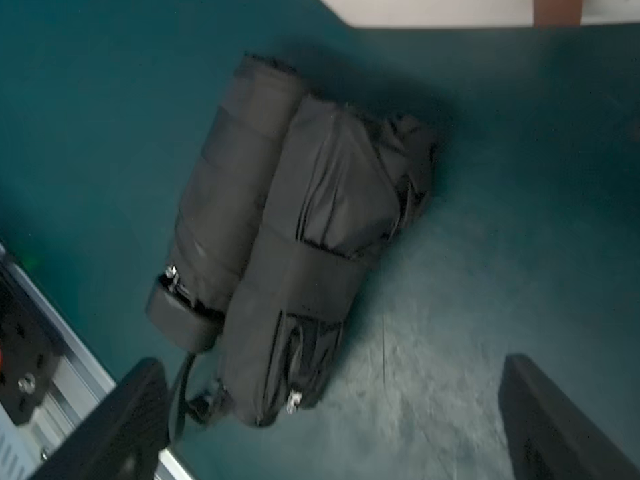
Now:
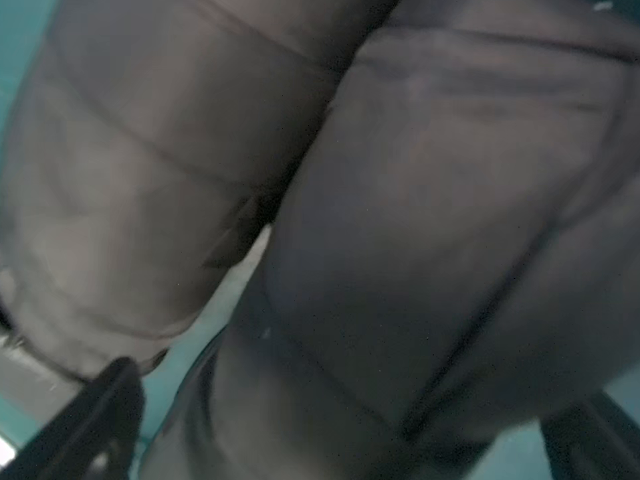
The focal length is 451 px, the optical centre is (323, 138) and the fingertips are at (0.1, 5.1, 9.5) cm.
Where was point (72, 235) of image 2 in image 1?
[209, 222]
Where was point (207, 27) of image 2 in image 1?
[249, 135]
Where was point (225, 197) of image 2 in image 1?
[255, 194]
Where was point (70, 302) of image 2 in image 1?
[207, 258]
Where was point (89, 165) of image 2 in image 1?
[209, 184]
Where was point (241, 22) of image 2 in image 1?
[257, 132]
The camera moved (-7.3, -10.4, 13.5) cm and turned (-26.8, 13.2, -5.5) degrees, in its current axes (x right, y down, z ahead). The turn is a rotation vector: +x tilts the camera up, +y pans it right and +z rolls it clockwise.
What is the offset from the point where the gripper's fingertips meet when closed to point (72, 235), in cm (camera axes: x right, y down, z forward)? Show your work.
In image 1: (209, 222)
Lens distortion: small
Corrected for the turn = (209, 222) rotated by (26.8, -13.2, 5.5) degrees = (84, -15)
Shift in y = -15 - 235 = -250 px
Pixels from centre = -15 - 138 = -153 px
Depth = (focal length * move down - pixels from centre * move ahead) / shift = (451 * (-10.4) - (-153) * 13.5) / (-250) = (-4690.4 - (-2065.5)) / (-250) = -2624.9 / (-250) = 10.5 cm
Right of the camera ~ -5.9 cm
Down from the camera ~ 2.1 cm
Offset = (right, down, depth) - fingertips = (-5.9, 2.1, 10.5) - (0.1, 5.1, 9.5) = (-6.0, -3.0, 1.0) cm
Would the fingertips close on that exact spot? no
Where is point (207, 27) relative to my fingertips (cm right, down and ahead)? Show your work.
In image 1: (249, 135)
Lens distortion: small
Corrected for the turn = (249, 135) rotated by (26.8, -13.2, 5.5) degrees = (128, -119)
Shift in y = -119 - 27 = -146 px
Pixels from centre = -119 - 138 = -257 px
Depth = (focal length * move down - pixels from centre * move ahead) / shift = (451 * (-10.4) - (-257) * 13.5) / (-146) = (-4690.4 - (-3469.5)) / (-146) = -1220.9 / (-146) = 8.4 cm
Right of the camera ~ -2.2 cm
Down from the camera ~ -1.9 cm
Offset = (right, down, depth) - fingertips = (-2.2, -1.9, 8.4) - (0.1, 5.1, 9.5) = (-2.3, -7.0, -1.1) cm
Would the fingertips close on that exact spot? no
